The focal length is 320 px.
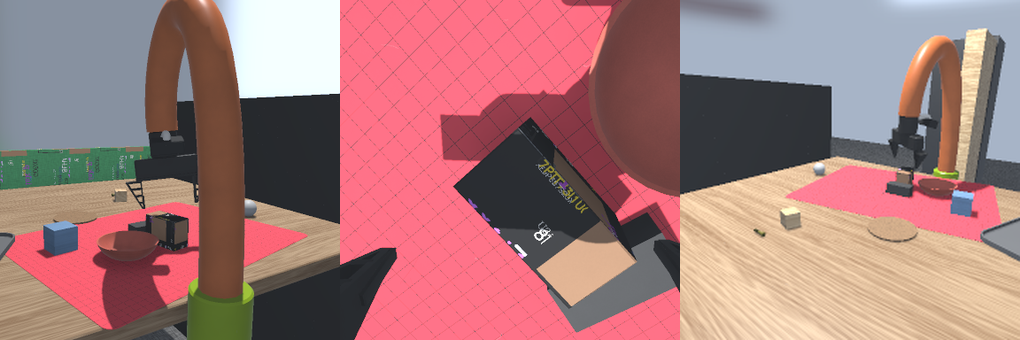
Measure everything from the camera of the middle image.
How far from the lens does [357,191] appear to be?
0.216m

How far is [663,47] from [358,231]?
22.2cm

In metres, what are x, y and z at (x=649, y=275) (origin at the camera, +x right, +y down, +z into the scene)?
(0.076, 0.058, 0.168)

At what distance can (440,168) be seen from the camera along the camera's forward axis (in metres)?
0.203

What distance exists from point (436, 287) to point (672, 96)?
19.5 cm

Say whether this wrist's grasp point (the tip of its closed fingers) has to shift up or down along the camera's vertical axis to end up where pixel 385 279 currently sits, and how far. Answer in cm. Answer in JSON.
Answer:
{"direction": "down", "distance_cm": 4.7}

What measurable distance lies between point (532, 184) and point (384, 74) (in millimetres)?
121

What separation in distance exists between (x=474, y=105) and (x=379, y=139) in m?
0.066

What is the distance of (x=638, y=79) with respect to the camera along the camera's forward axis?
6.63 inches

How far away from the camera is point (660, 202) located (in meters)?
0.186

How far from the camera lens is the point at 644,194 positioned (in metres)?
0.187

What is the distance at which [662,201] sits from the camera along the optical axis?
18.6cm

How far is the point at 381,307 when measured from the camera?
9.30 inches

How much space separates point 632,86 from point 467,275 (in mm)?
160

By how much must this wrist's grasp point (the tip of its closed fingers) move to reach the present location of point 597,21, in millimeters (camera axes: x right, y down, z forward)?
(41, -111, 47)

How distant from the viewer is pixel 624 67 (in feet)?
0.540

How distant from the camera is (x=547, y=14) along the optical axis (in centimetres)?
17.2

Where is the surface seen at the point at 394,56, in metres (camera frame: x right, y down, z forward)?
(-0.068, -0.066, 0.190)

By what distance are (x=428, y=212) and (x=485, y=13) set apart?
0.416ft

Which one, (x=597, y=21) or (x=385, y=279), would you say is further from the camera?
(x=385, y=279)

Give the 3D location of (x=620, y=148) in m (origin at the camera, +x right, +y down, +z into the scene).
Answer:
(0.058, -0.011, 0.162)
